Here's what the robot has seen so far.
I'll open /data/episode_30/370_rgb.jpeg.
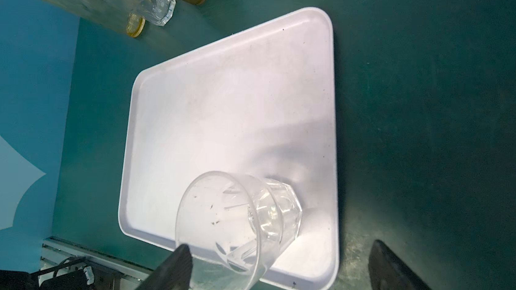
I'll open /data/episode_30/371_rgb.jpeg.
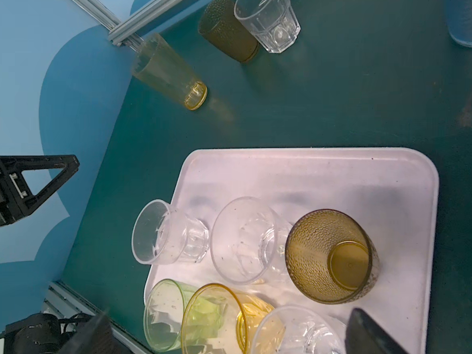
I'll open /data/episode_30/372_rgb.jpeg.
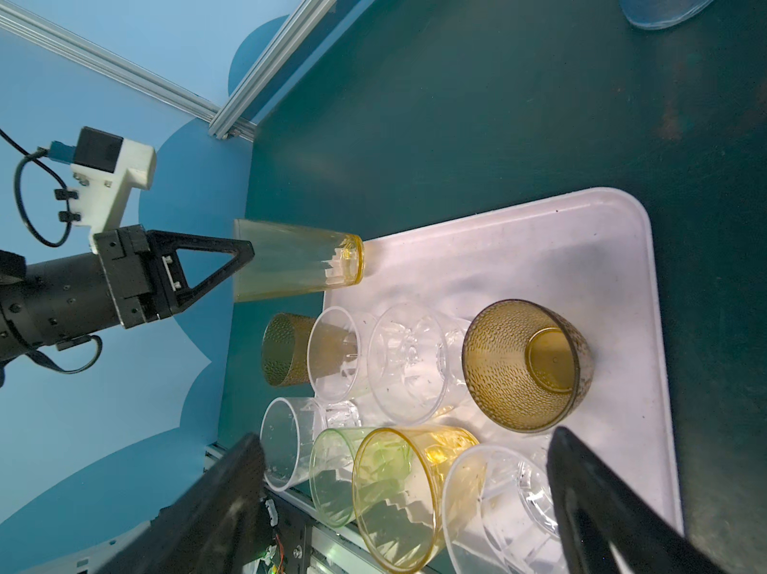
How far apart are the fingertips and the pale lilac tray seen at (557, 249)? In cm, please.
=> The Euclidean distance from the gripper fingertips to the pale lilac tray seen at (557, 249) is 23 cm.
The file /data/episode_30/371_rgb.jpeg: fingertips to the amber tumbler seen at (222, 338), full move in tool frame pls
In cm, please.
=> The arm brings its fingertips to the amber tumbler seen at (222, 338) by translating the gripper 0 cm right, 21 cm down and 13 cm forward.
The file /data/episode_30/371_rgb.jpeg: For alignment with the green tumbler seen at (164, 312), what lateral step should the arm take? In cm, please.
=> The horizontal offset in the image from the tool tip to the green tumbler seen at (164, 312) is 7 cm left.
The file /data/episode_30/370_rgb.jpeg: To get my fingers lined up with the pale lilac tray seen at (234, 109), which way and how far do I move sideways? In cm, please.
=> The left/right displacement of the pale lilac tray seen at (234, 109) relative to the tool tip is 5 cm left.
